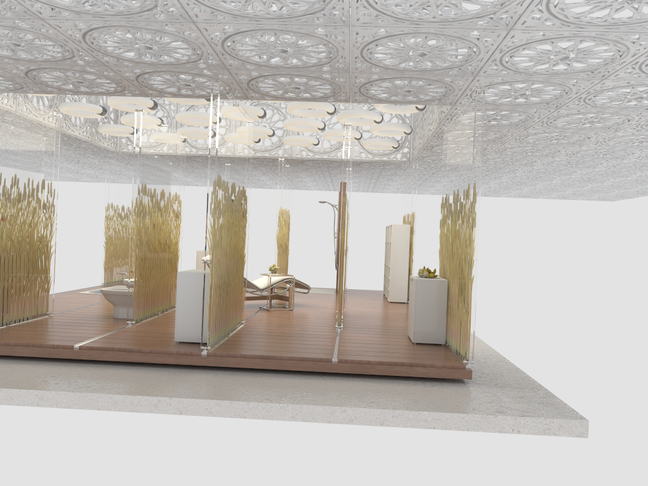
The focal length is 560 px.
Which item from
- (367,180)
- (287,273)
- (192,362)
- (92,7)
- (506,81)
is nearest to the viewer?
(92,7)

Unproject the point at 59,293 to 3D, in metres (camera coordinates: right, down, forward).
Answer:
(-4.60, 0.88, 9.75)

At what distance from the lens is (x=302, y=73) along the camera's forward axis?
5.67m

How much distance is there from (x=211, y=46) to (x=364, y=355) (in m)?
3.23

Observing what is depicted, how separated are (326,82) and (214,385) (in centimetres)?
329

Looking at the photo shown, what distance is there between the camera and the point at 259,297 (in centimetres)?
914

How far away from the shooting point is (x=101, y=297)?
953 cm

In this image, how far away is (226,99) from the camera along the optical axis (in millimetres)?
5677

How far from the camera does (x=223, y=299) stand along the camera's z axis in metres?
5.87

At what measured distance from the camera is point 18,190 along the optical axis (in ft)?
21.0

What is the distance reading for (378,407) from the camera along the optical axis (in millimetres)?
4359

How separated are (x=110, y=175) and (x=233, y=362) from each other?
7.76m

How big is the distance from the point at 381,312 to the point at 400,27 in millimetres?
5422

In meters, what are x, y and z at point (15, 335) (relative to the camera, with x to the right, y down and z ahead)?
(-3.21, 0.96, 5.83)

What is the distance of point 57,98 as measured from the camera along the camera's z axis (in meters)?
9.43

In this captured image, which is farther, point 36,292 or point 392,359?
point 36,292

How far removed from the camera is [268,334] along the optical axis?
21.3ft

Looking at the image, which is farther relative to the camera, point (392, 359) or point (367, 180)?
point (367, 180)

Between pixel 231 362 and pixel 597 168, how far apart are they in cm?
919

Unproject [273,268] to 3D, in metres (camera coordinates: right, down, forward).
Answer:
(-0.79, 0.40, 8.81)

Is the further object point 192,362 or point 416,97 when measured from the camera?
point 416,97

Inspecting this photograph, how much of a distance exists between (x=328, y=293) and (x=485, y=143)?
178 inches

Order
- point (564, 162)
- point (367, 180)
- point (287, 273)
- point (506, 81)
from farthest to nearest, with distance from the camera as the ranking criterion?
point (367, 180)
point (287, 273)
point (564, 162)
point (506, 81)
